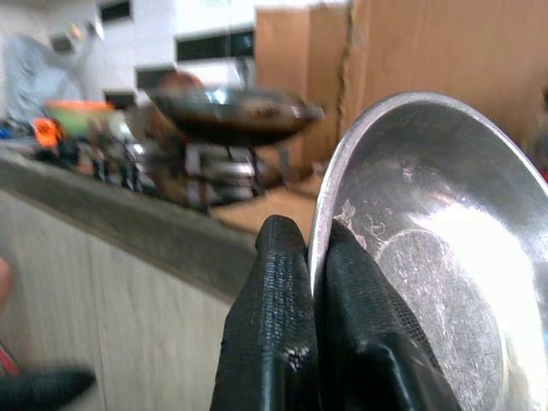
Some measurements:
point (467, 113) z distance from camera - 14 cm
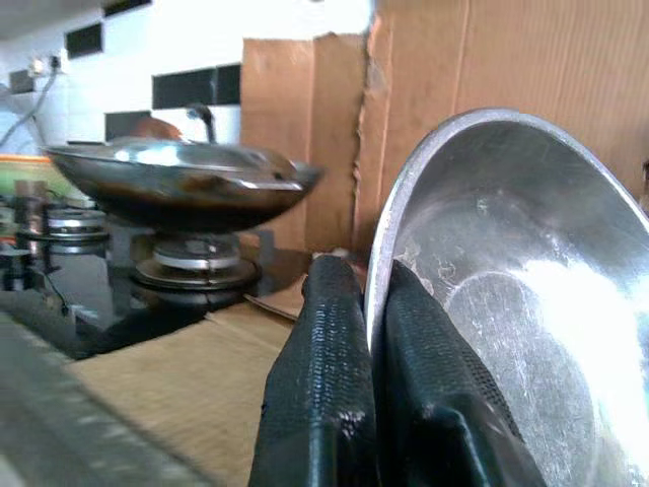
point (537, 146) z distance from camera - 14 cm
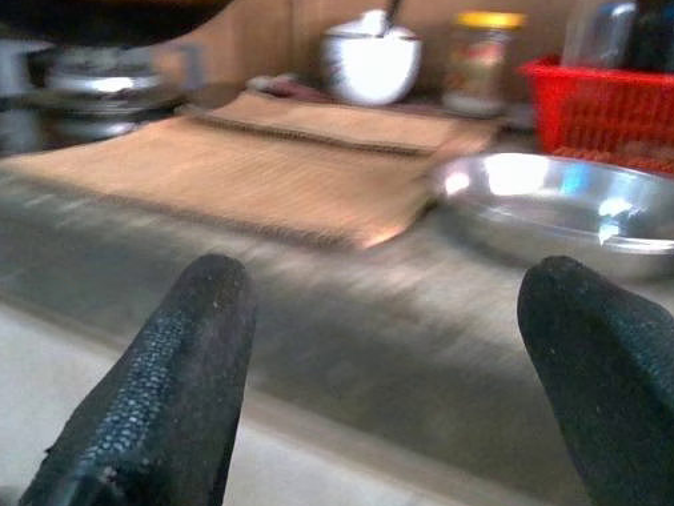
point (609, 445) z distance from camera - 7 cm
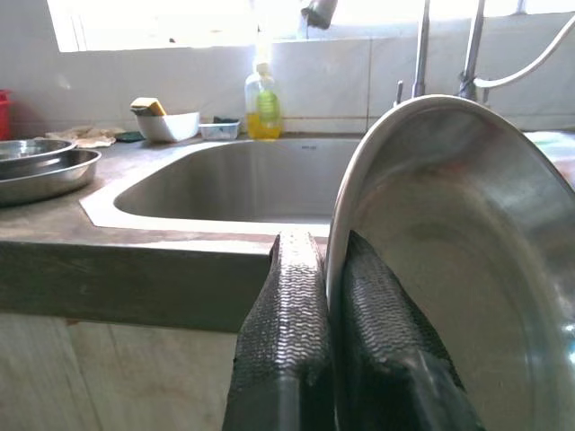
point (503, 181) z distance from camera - 16 cm
